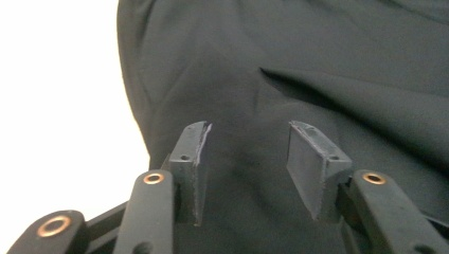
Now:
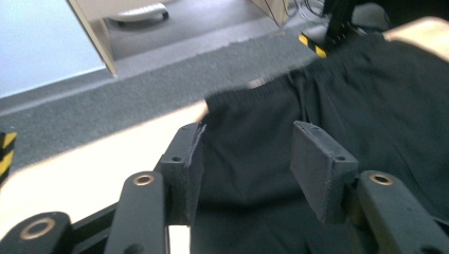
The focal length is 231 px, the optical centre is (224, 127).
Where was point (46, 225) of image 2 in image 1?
on the gripper
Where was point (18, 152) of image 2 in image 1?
out of view
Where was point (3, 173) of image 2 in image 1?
out of view
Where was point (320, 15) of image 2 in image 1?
out of view
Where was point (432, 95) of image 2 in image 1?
out of view
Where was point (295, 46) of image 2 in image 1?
out of view
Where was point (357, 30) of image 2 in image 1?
out of view
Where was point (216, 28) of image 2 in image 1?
out of view
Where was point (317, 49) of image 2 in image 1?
out of view
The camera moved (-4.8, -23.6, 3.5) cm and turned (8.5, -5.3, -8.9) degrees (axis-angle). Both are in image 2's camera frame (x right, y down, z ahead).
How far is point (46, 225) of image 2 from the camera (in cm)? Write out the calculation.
Same point in image 1: it moves with the camera, so can't triangulate
Estimated depth ≈ 5.4 cm
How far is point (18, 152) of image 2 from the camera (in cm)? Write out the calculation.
Same point in image 1: out of view, so can't triangulate
Estimated depth ≈ 106.0 cm
